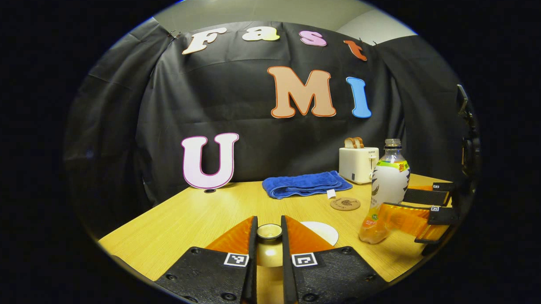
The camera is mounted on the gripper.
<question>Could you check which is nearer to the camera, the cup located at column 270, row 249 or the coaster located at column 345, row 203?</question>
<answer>cup</answer>
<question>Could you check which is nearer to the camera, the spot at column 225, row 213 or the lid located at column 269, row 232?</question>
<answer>lid located at column 269, row 232</answer>
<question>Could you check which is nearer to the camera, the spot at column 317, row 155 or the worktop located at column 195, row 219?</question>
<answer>worktop located at column 195, row 219</answer>
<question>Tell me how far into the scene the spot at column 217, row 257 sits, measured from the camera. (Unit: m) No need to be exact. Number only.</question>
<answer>0.06</answer>
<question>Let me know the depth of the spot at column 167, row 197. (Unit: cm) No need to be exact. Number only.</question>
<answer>60</answer>
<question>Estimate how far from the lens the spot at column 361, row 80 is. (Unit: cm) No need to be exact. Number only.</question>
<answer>69</answer>
